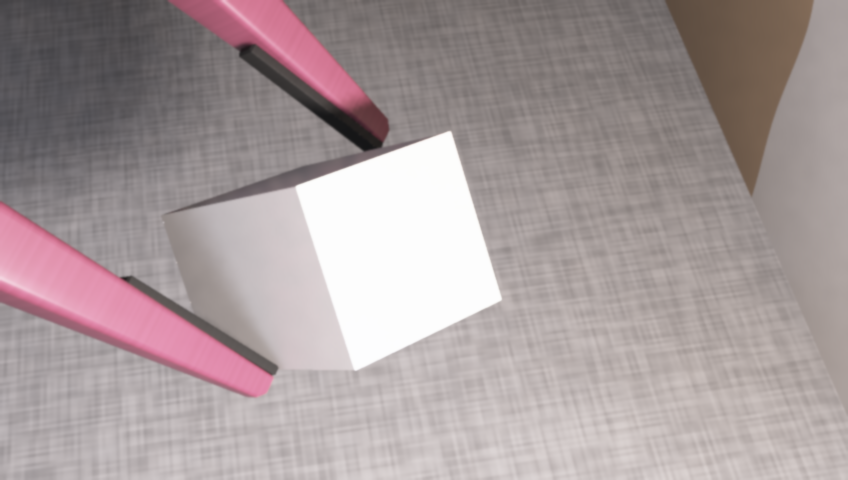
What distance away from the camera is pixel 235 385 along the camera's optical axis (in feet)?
0.821

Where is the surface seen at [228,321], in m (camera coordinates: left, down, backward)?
(0.042, 0.018, -0.270)

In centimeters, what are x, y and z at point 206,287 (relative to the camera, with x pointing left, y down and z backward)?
(4.7, 1.0, -27.2)

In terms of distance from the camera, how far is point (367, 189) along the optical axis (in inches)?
9.54

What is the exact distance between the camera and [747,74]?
560mm

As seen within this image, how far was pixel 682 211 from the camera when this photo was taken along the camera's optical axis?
0.569 m

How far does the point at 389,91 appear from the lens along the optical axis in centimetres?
61.4

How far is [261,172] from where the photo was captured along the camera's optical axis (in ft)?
1.905

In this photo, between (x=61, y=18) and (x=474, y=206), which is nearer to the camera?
(x=474, y=206)

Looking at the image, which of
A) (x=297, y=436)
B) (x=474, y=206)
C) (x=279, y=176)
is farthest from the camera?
(x=474, y=206)

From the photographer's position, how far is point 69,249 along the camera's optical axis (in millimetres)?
227

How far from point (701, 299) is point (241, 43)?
0.325 m

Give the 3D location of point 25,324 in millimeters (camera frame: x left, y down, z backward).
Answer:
(168, 36, -526)

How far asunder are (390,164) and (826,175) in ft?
0.979

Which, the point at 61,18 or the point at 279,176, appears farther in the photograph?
the point at 61,18

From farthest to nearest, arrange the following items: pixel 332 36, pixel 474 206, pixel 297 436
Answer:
pixel 332 36
pixel 474 206
pixel 297 436

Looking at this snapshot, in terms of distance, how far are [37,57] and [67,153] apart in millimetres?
70

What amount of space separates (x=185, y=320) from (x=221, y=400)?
268 millimetres

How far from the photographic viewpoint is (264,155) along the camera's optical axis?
0.587 m

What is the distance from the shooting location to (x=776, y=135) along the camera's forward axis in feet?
1.762

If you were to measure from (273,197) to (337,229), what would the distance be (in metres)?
0.014
